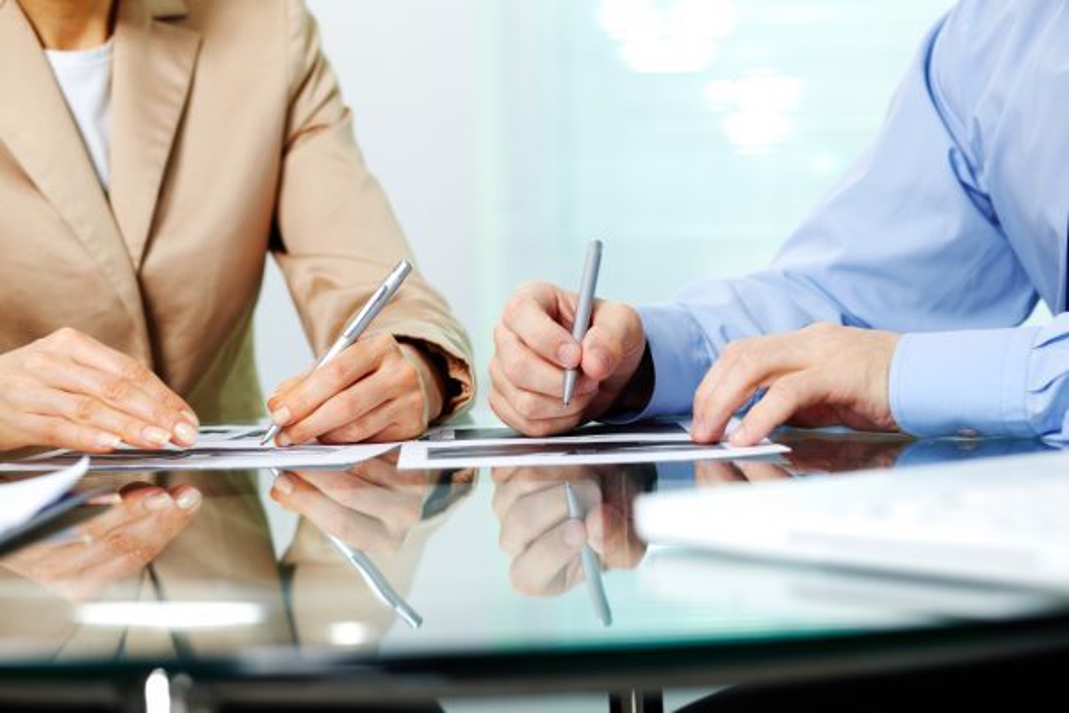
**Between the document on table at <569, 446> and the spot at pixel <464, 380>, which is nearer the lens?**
The document on table at <569, 446> is closer to the camera.

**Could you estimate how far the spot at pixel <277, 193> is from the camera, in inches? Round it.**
71 in.

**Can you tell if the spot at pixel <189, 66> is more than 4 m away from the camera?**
No.

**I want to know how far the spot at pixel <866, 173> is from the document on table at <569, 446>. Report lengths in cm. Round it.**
Best guess: 47 cm.

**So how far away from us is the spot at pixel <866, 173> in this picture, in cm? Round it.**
158 cm from the camera.

